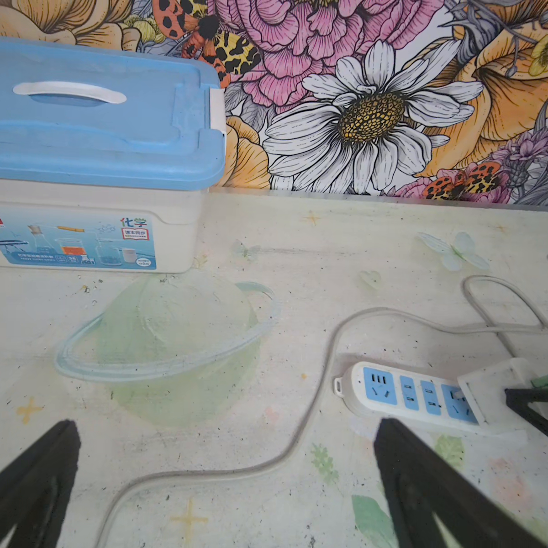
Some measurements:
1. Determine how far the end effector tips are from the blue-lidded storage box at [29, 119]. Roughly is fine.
around 340 mm
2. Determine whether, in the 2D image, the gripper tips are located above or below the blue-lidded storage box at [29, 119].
below
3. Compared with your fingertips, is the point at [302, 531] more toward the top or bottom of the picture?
bottom
